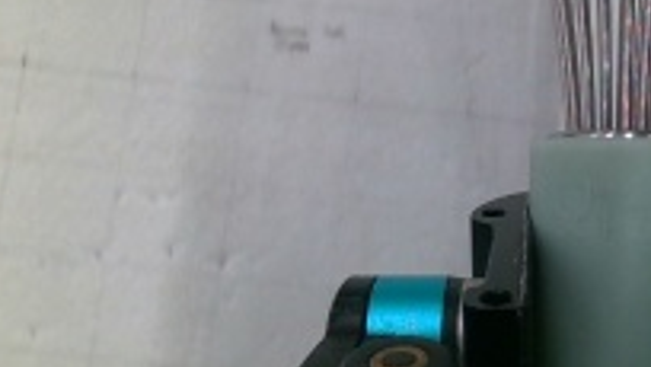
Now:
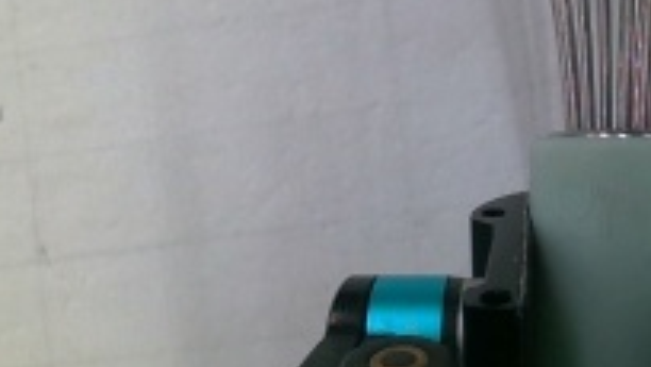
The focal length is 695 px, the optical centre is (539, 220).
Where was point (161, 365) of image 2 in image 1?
out of view
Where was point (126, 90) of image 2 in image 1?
out of view
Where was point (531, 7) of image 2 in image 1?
out of view
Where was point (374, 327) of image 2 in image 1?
on the gripper
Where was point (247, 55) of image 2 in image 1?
out of view
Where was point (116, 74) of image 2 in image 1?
out of view
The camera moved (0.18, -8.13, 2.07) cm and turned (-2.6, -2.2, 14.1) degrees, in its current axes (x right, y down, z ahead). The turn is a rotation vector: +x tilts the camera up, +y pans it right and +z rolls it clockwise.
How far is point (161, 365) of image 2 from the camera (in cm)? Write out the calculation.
Same point in image 1: out of view, so can't triangulate
Depth ≈ 12.6 cm
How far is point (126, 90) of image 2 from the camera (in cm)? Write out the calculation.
Same point in image 1: out of view, so can't triangulate
Depth ≈ 12.7 cm
